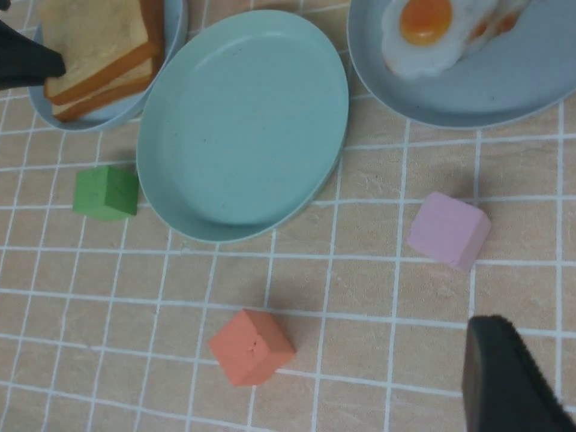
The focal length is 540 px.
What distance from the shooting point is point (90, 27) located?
1.635ft

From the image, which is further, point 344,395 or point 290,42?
point 290,42

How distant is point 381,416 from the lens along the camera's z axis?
33.1cm

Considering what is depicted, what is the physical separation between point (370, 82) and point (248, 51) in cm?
12.5

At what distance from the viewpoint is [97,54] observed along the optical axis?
48.5 cm

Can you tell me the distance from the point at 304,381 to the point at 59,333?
23.3cm

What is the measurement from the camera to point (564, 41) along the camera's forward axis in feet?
1.086

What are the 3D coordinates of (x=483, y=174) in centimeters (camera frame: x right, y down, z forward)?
(12.4, -2.6, 33.6)

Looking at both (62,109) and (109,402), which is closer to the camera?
(109,402)

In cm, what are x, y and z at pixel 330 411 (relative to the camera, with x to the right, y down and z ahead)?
(2.8, 12.6, 34.7)

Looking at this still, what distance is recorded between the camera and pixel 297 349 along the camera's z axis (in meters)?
0.368

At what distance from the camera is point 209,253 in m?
0.422

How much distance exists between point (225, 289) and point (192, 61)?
19.5 centimetres

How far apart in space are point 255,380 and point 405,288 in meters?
0.116

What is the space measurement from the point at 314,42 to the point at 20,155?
0.326m

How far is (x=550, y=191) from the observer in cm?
31.4

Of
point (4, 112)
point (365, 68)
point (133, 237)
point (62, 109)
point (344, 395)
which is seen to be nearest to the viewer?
point (344, 395)

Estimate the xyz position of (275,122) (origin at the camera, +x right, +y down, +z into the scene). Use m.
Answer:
(-0.009, -0.072, 0.421)

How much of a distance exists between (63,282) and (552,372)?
39.4 centimetres

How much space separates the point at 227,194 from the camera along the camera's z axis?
1.402ft

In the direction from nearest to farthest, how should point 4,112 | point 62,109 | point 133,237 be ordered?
1. point 133,237
2. point 62,109
3. point 4,112

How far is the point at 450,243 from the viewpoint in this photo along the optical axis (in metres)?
0.302

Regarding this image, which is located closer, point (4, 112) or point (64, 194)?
point (64, 194)
